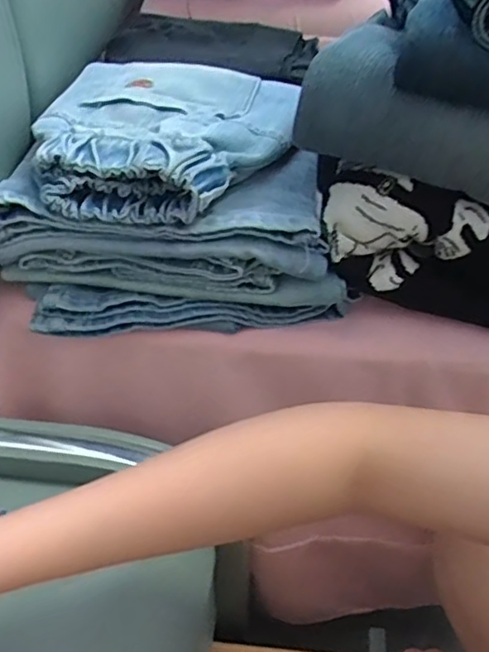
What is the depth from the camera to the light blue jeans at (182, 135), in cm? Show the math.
Edges: (33, 137), (291, 137)
Actual size across the line of sight ~ 20.6 cm
Apparent size = 291 - 33 = 258 px
Focal length ~ 610 px
Depth = focal length * actual size / apparent size = 610 * 20.6 / 258 = 48.7 cm
